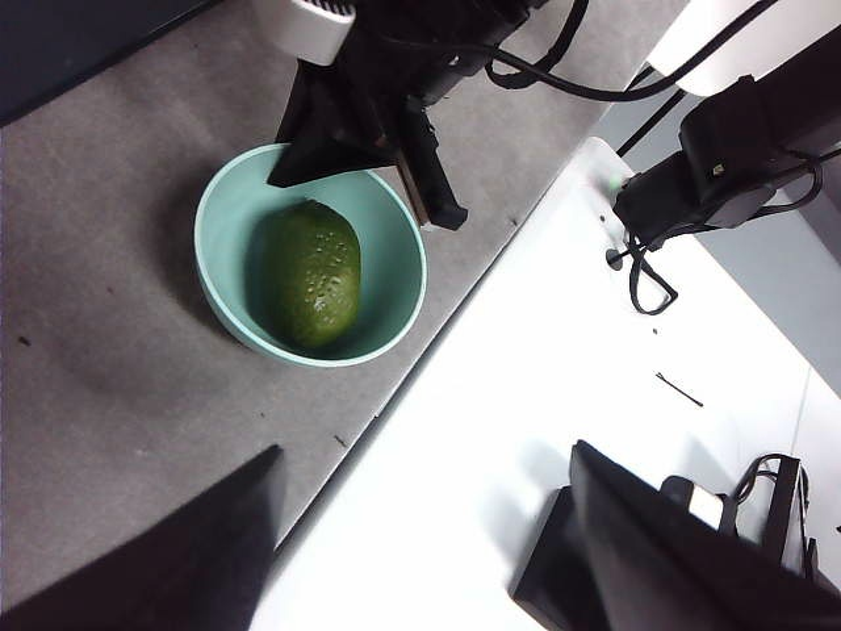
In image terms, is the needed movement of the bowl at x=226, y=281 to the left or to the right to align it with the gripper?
Right.

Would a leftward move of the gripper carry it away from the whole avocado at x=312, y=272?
No.

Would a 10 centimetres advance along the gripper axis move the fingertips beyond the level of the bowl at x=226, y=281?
No.

